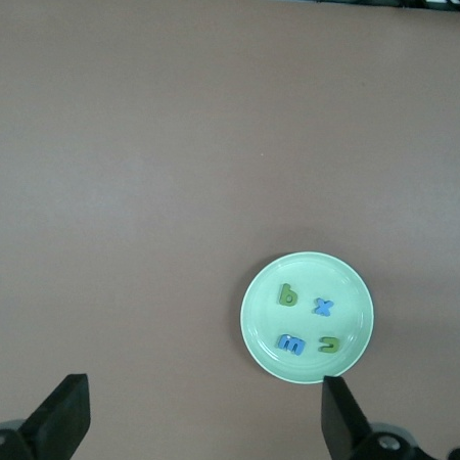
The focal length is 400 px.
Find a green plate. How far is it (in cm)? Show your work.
Pixel: (305, 338)
Opposite edges: (241, 317), (372, 317)
Size in the image = 372 - 241 = 131 px
Physical size ≈ 19.7 cm
Depth = focal length * physical size / size in the image = 400 * 19.7 / 131 = 60.2 cm
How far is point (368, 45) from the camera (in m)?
0.602
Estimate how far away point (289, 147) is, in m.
0.608
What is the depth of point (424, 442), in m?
0.629
